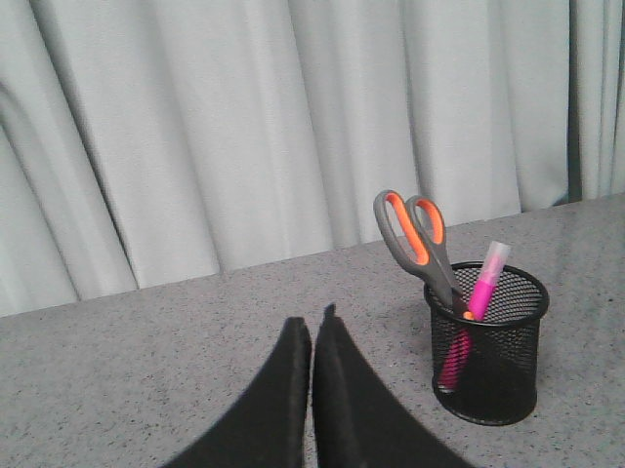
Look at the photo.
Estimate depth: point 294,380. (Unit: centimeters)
8 centimeters
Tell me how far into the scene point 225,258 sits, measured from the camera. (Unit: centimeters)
67 centimeters
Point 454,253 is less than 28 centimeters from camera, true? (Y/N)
N
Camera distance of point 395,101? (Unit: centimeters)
62 centimeters
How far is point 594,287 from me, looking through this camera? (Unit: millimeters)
526 millimeters
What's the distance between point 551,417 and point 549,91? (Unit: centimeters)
48 centimeters
